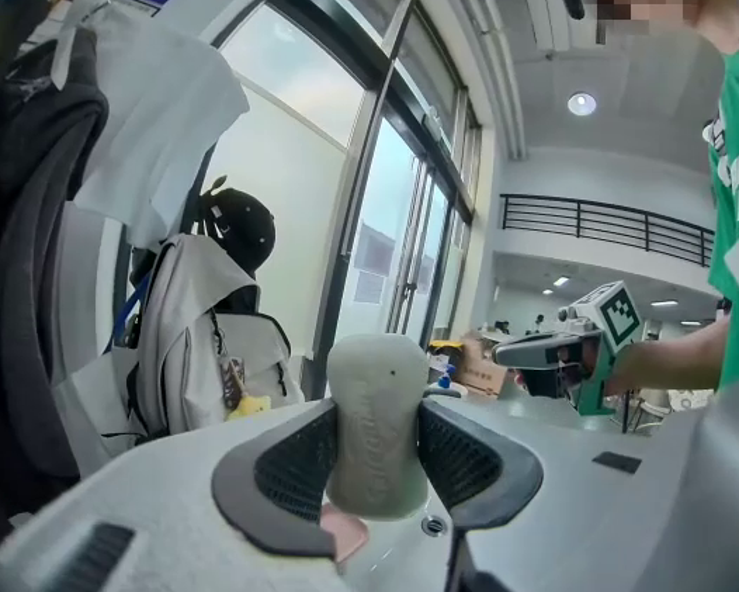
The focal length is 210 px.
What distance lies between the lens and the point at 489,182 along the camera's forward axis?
298.5 cm

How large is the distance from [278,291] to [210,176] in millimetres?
599

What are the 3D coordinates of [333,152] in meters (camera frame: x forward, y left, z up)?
(1.084, 0.210, 0.829)

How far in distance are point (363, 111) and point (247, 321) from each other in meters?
1.476

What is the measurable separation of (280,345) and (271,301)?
624 millimetres

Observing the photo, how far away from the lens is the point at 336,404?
0.102 metres

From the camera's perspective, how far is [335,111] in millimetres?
1025

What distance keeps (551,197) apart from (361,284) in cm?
455.2

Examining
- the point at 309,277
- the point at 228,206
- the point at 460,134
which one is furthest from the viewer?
the point at 460,134

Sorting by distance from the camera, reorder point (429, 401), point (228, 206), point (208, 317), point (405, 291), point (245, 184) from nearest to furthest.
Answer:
point (429, 401) < point (208, 317) < point (228, 206) < point (245, 184) < point (405, 291)

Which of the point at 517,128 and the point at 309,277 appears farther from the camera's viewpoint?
the point at 517,128

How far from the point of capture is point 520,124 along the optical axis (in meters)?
2.844

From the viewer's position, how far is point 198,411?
0.224 metres

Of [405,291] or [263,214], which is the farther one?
[405,291]

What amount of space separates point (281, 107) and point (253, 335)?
1086 mm

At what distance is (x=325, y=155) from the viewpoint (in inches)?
41.20

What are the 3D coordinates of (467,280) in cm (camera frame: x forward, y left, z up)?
(311.0, -151.6, 24.2)

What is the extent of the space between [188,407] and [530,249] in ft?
15.751

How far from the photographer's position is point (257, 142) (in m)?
0.765

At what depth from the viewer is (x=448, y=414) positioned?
0.086 m

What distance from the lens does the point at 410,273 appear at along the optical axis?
6.195 feet

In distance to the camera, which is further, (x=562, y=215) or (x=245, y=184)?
(x=562, y=215)

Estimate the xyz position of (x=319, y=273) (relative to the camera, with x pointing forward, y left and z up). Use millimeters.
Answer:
(1180, 282, 128)
